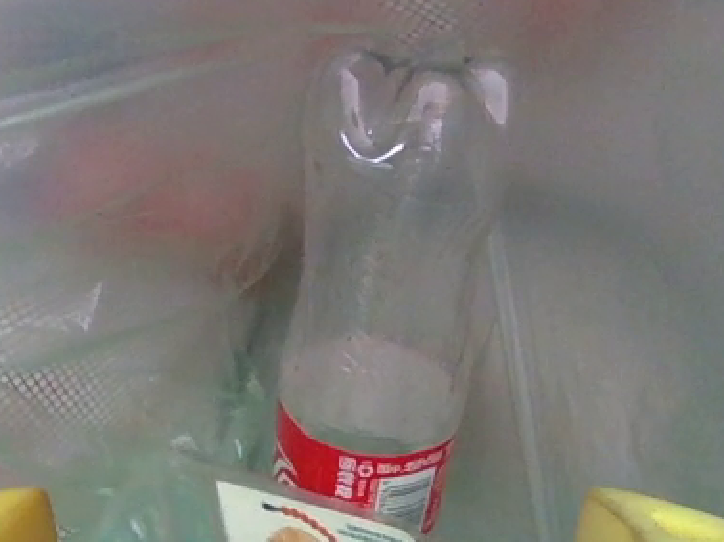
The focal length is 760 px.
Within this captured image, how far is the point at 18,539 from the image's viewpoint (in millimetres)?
81

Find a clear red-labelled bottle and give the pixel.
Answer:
(382, 316)

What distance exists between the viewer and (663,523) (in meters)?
0.083

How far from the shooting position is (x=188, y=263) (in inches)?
10.78

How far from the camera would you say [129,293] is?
271 millimetres

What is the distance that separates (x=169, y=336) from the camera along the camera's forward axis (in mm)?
269

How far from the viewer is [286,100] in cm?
37.3

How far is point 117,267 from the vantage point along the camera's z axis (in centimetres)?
27.1

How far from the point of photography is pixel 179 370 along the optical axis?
0.267 metres

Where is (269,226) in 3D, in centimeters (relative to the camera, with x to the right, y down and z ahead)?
(-3.5, -1.6, 27.5)

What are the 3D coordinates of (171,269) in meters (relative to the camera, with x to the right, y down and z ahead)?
(-0.070, -0.001, 0.273)
